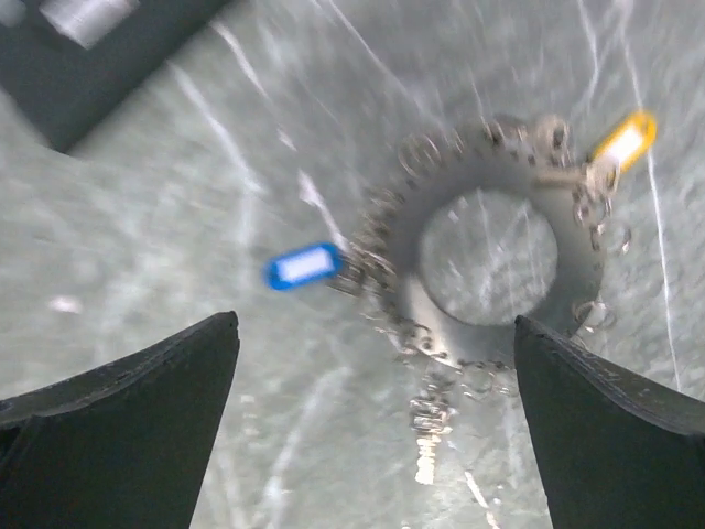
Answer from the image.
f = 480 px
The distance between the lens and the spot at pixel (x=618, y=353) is 27.5 cm.
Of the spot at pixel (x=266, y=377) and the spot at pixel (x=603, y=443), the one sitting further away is the spot at pixel (x=266, y=377).
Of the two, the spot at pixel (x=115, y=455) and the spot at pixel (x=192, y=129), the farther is the spot at pixel (x=192, y=129).
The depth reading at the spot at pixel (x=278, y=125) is 31.1 cm.
